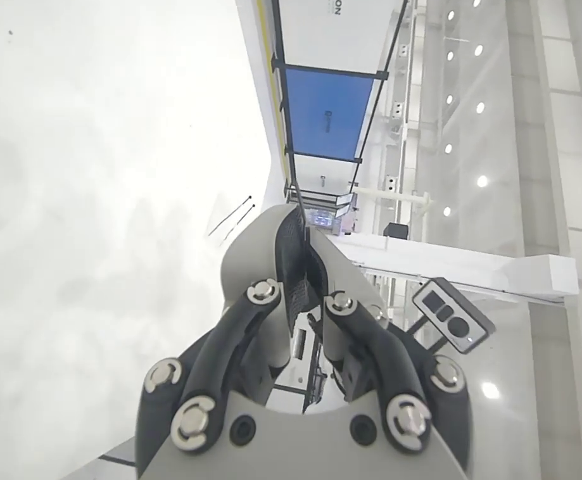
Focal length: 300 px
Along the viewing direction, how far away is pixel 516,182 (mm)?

3318 mm

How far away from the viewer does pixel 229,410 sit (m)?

0.067 m

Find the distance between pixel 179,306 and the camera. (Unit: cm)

44.9 cm

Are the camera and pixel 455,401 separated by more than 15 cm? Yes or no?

No

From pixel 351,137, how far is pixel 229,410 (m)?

3.394 m

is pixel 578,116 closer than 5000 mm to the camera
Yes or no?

Yes

